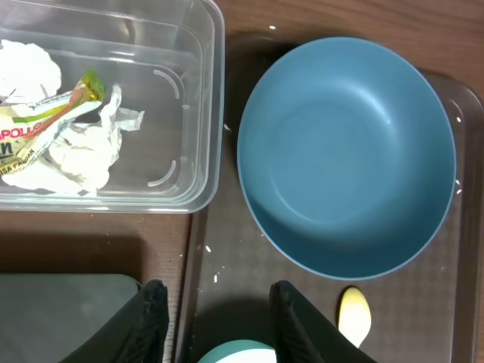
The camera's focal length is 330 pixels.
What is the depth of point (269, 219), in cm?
29.2
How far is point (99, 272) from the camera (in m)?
0.275
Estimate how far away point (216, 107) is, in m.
0.195
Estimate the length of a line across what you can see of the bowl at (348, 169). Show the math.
Actual span ≈ 20.1 cm
Edge pixels: (346, 37), (346, 279)
Span in the image = 279 - 37 = 242 px
